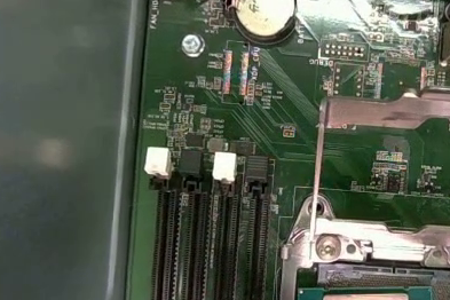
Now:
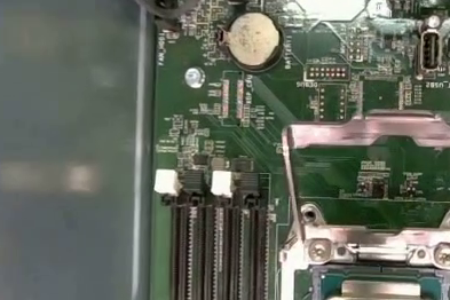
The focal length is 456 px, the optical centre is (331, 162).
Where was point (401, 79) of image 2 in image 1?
[424, 64]
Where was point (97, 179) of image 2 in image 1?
[74, 155]
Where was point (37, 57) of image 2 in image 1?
out of view
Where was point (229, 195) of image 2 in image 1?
[231, 180]
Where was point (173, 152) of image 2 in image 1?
[163, 130]
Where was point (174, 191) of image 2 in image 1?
[166, 173]
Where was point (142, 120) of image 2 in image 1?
[128, 90]
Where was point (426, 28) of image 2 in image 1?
out of view
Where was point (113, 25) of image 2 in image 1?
out of view
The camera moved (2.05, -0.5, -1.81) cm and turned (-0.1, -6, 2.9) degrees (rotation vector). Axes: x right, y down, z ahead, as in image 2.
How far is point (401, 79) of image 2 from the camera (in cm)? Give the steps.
In image 1: (424, 64)
Lens distortion: small
With the camera's turn undone = (424, 64) rotated by (0.1, 6, -2.9) degrees = (470, 55)
Shift in x = 470 - 401 = 69 px
Pixels from centre = 470 - 331 = 139 px
Depth = (focal length * move right - pixels from centre * move ahead) / shift = (456 * 2.05 - 139 * (-1.81)) / 69 = (934.8 - (-251.59)) / 69 = 1186.39 / 69 = 17.2 cm
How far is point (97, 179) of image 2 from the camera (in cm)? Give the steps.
In image 1: (74, 155)
Lens distortion: small
With the camera's turn undone = (74, 155) rotated by (0.1, 6, -2.9) degrees = (134, 166)
Shift in x = 134 - 97 = 37 px
Pixels from centre = 134 - 331 = -197 px
Depth = (focal length * move right - pixels from centre * move ahead) / shift = (456 * 2.05 - (-197) * (-1.81)) / 37 = (934.8 - 356.57) / 37 = 578.23 / 37 = 15.6 cm
